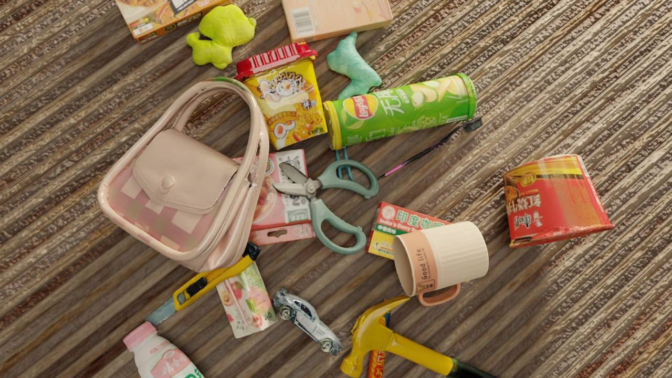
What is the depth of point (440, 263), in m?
0.62
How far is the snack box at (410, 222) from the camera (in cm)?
70.8
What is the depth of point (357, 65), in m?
0.71
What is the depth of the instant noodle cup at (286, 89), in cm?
67.3
